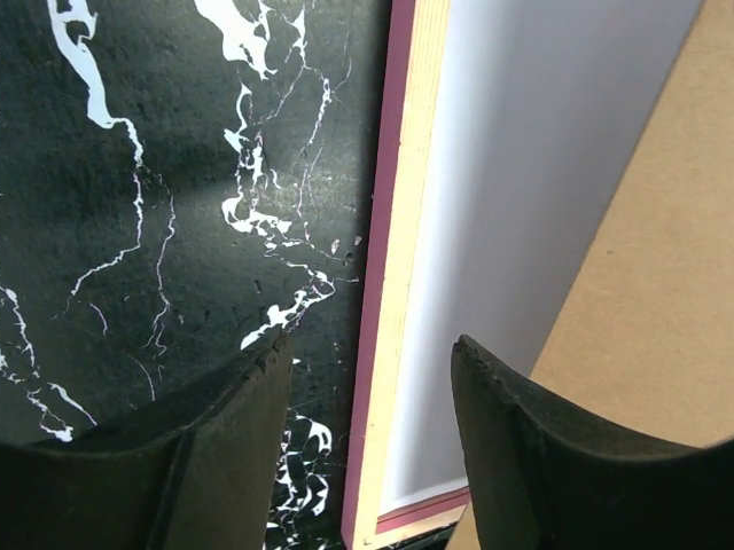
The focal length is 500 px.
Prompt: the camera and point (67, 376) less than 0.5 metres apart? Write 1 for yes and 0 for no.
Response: 1

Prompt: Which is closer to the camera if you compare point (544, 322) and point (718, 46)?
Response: point (718, 46)

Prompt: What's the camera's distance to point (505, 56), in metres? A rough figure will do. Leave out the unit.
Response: 0.23

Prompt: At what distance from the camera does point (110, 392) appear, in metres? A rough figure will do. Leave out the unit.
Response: 0.22

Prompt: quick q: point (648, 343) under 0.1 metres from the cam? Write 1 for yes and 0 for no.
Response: 0

